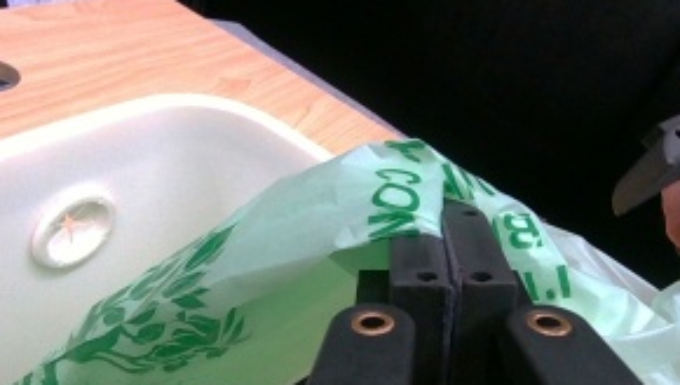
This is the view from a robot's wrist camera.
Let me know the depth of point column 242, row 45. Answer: 574 mm
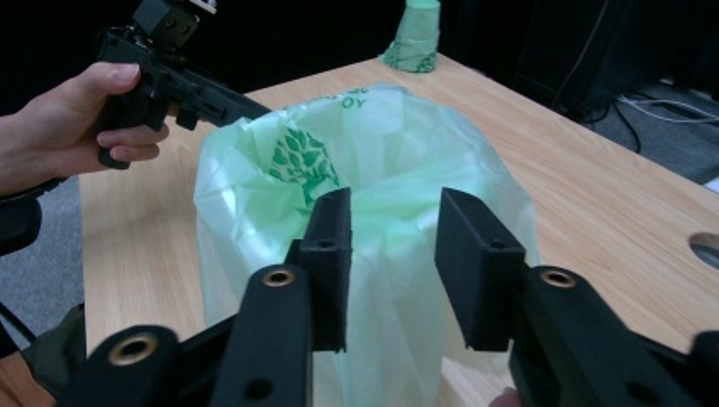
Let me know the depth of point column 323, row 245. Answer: 75 mm
